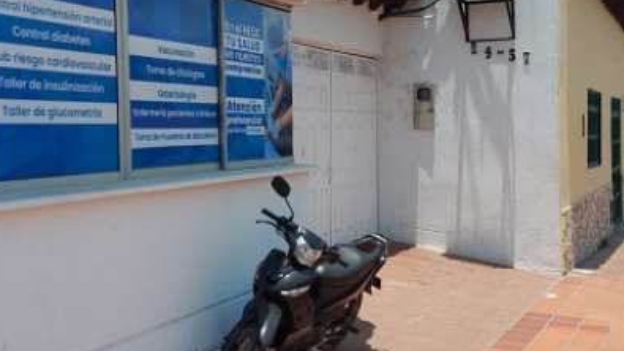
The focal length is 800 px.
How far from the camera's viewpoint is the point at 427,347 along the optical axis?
624 cm

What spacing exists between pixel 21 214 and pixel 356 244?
261 centimetres

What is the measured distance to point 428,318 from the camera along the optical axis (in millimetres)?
7033

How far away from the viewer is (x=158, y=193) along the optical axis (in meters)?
4.62

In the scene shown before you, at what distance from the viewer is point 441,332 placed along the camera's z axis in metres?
6.64

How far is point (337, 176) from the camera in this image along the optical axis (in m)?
8.82

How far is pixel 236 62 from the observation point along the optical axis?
547 centimetres

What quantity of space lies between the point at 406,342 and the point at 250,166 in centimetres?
192

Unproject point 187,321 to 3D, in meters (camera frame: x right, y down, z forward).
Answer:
(-0.75, 0.88, 4.93)

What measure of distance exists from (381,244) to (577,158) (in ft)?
17.7

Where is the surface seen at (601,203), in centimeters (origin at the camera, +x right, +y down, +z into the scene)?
(446, 43, 1214)

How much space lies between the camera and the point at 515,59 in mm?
9015

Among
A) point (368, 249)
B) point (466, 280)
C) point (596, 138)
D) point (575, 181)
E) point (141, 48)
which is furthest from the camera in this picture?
point (596, 138)

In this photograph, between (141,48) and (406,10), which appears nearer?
(141,48)

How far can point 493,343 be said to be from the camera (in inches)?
254

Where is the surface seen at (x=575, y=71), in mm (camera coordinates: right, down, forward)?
(3447, -1349, 10196)

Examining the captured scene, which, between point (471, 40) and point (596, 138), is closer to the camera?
point (471, 40)

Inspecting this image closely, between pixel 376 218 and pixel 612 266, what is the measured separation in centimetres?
317

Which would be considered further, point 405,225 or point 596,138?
point 596,138

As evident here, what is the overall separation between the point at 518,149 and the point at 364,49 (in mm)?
2131

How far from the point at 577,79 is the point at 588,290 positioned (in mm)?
3084

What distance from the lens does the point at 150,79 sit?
15.2ft

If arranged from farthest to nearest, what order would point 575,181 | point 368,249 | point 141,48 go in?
point 575,181, point 368,249, point 141,48
